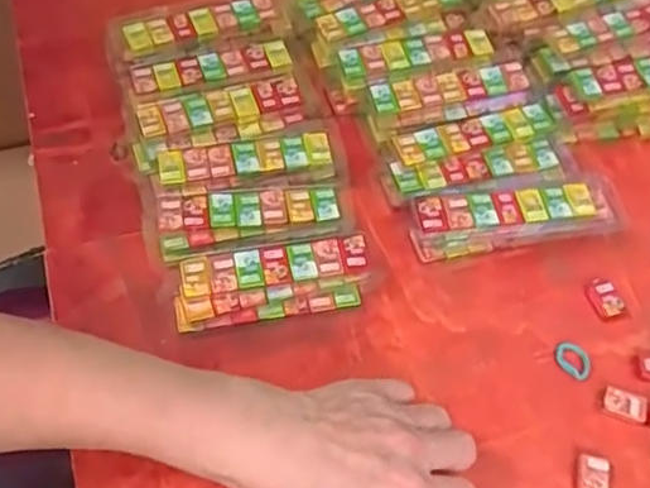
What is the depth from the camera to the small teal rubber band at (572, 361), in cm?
46.0
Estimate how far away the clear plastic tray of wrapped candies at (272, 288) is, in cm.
46.3
